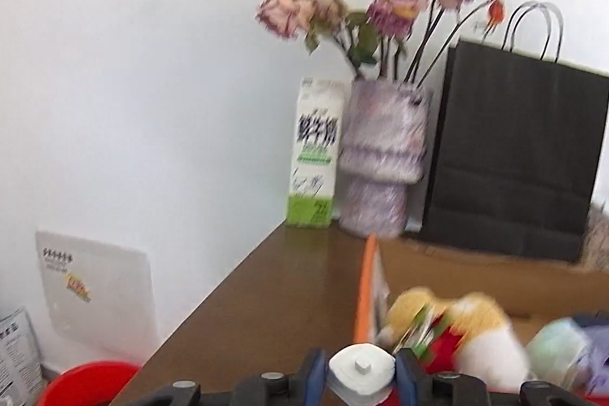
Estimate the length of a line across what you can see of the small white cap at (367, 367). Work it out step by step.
True size: about 2.2 cm
Endpoints: (340, 398), (384, 350)
Size in the image = sqrt((384 - 340)^2 + (398 - 350)^2) = 65 px
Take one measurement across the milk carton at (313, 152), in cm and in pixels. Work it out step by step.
True size: about 7.1 cm
Endpoints: (292, 150), (337, 156)
Size in the image = sqrt((337 - 292)^2 + (156 - 150)^2) = 45 px
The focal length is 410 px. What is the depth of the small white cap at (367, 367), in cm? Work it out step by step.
Depth = focal length * true size / size in the image = 410 * 2.2 / 65 = 13.9 cm
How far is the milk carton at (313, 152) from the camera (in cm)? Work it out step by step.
Depth = focal length * true size / size in the image = 410 * 7.1 / 45 = 64.7 cm
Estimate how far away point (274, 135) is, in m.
0.71
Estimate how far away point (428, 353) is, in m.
0.26
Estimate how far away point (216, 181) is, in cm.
75.0
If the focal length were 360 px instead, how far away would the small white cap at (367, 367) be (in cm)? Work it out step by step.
Depth = focal length * true size / size in the image = 360 * 2.2 / 65 = 12.2 cm
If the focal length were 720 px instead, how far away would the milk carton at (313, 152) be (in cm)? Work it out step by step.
Depth = focal length * true size / size in the image = 720 * 7.1 / 45 = 113.6 cm
